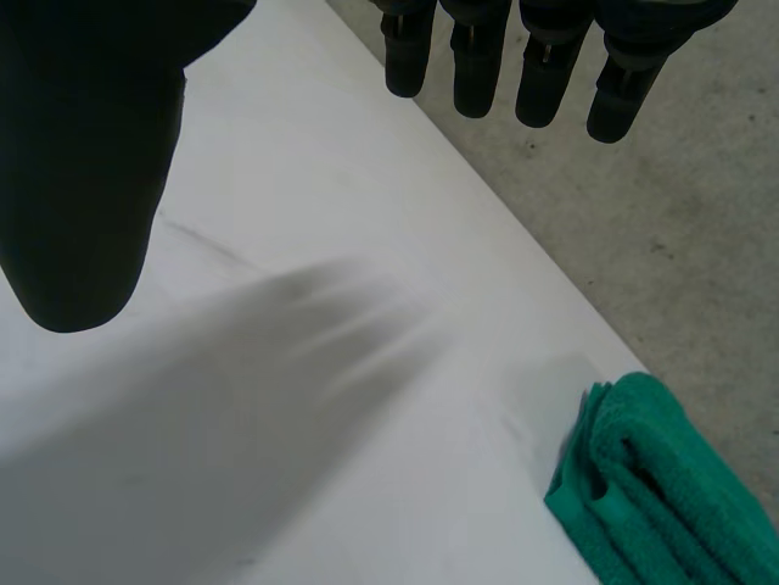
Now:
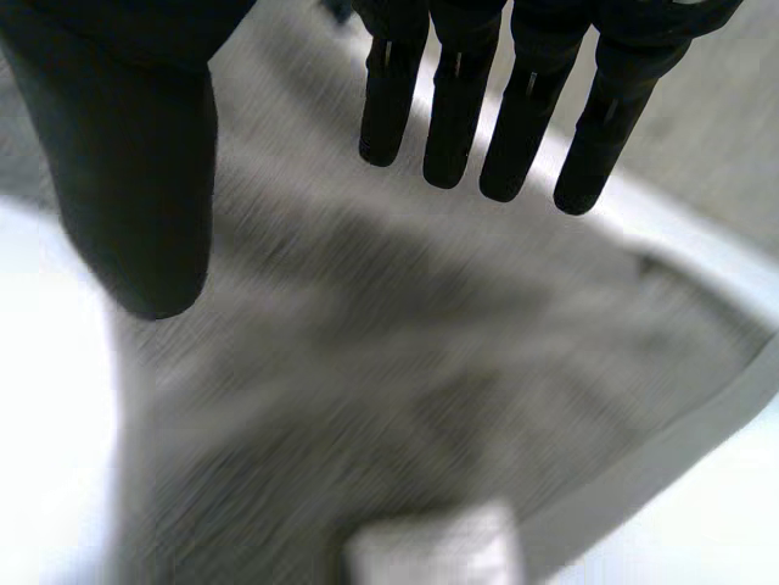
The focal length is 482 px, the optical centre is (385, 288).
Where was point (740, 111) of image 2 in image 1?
[592, 155]
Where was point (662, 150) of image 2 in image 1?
[524, 172]
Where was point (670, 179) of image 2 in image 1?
[524, 201]
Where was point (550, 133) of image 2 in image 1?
[433, 127]
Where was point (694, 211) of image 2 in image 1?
[537, 237]
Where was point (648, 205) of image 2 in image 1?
[492, 216]
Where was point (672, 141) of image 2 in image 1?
[534, 167]
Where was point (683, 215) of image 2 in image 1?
[525, 236]
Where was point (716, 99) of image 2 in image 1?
[576, 138]
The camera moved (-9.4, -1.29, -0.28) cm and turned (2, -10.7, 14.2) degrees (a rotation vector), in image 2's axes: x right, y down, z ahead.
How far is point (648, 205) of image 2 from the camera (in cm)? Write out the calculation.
Same point in image 1: (492, 216)
Lens distortion: small
With the camera's turn undone = (492, 216) rotated by (-2, 10.7, -14.2) degrees = (569, 193)
Shift in x = 569 − 648 = -79 px
Pixels from centre = 569 − 385 = 184 px
Depth = (focal length × move right − pixels from centre × move ahead) ÷ shift = (482 × (-9.4) − 184 × (-0.28)) ÷ (-79) = (-4530.8 − (-51.52)) ÷ (-79) = -4479.28 ÷ (-79) = 56.7 cm
